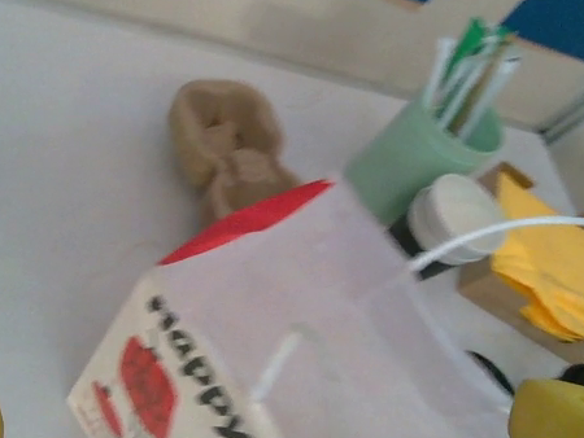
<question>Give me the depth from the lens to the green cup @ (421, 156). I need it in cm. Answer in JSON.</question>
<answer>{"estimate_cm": 54.3}</answer>
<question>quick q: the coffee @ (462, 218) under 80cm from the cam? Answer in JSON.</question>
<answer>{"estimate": true}</answer>
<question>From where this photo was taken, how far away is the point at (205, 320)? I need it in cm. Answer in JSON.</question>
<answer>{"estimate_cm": 19.8}</answer>
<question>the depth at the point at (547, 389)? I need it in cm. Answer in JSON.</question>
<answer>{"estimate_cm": 8.8}</answer>
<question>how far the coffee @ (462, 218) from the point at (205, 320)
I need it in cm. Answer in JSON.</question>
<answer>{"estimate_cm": 36.3}</answer>
